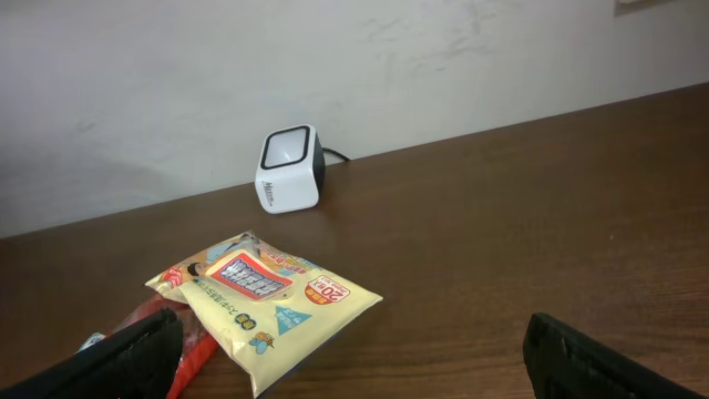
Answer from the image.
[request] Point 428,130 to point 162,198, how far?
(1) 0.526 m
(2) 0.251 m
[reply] 1
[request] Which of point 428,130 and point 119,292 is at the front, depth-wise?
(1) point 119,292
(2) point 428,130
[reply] 1
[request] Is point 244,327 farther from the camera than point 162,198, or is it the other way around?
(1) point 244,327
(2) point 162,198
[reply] 2
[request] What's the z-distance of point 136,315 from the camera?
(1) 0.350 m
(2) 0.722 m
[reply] 1
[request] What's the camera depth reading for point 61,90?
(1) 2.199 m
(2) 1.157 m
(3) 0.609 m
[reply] 3
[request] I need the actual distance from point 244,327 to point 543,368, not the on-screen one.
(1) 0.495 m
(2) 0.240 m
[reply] 2
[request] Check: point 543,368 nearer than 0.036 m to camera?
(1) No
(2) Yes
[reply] 1
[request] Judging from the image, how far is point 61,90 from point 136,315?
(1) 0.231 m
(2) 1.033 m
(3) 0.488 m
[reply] 3
